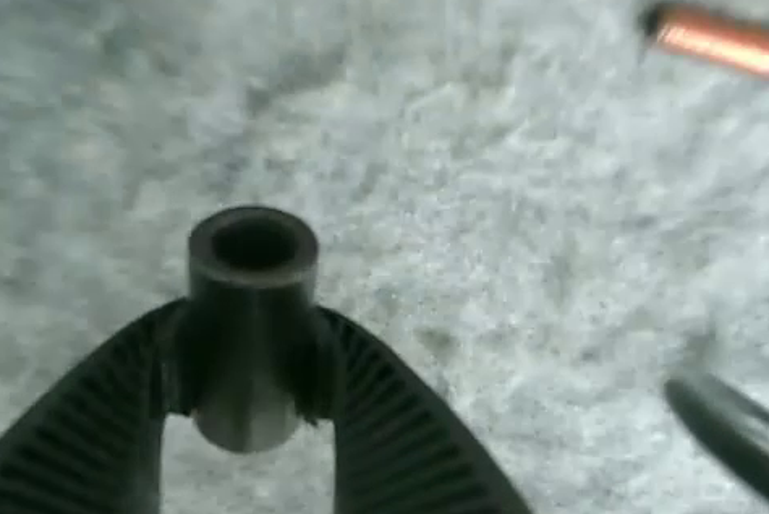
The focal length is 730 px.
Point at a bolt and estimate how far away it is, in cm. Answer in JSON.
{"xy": [721, 42], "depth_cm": 16.2}
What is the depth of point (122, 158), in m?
0.185
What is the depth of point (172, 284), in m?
0.195
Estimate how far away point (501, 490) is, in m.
0.084
